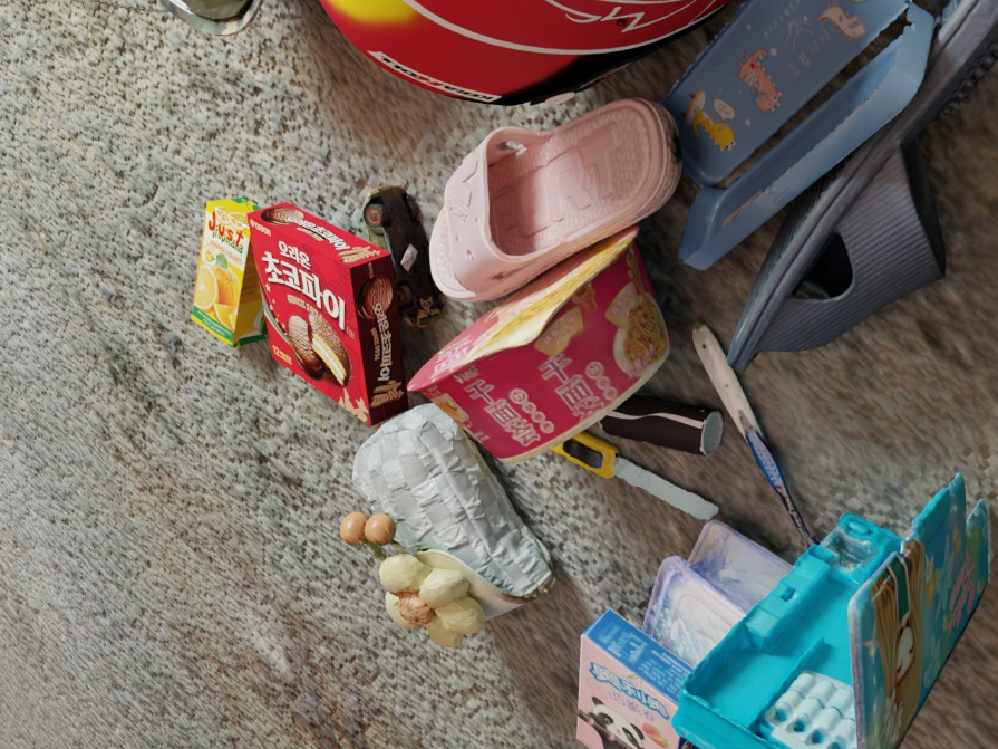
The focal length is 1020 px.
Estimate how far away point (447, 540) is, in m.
0.722
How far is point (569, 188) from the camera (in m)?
0.641
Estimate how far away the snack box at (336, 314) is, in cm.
81.0
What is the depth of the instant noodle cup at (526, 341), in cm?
65.6
